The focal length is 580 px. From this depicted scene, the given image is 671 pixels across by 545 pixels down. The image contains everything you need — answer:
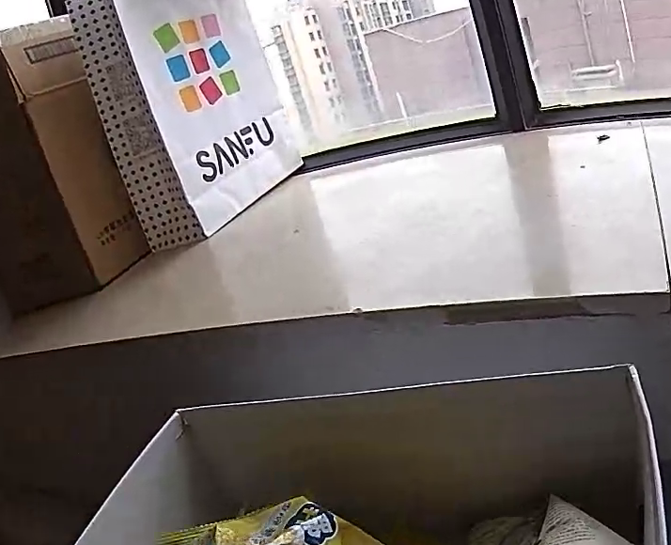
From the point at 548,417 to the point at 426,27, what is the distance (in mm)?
732

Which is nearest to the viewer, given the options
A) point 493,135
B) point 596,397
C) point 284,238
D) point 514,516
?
point 596,397

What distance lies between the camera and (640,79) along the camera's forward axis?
2.413 ft

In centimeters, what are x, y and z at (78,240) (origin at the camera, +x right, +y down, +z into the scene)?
(-34.2, -5.5, 71.9)

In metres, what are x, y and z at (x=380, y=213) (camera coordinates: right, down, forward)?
(0.045, -0.061, 0.595)

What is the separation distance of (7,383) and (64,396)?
5.66 inches

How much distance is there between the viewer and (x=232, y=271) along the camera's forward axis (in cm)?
59.0

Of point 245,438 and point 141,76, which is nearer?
point 245,438

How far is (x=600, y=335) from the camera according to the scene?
316 mm

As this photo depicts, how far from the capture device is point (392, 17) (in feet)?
2.83

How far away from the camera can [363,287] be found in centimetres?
43.0

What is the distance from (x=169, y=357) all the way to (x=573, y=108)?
65.5cm

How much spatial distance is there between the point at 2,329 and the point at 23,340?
0.17m

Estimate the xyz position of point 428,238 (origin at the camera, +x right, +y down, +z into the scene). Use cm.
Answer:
(7.7, -3.0, 48.7)

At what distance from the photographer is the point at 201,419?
14.35 inches

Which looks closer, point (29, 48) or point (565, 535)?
point (565, 535)

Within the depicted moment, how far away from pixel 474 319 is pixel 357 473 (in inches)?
4.68

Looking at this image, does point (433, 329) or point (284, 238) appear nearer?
point (433, 329)

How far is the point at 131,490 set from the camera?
317 millimetres

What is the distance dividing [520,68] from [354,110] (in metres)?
0.29

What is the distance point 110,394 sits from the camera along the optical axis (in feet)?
1.86

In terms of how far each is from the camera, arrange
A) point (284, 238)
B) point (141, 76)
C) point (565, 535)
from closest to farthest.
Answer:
point (565, 535) → point (284, 238) → point (141, 76)

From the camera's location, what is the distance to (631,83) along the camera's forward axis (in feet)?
2.44
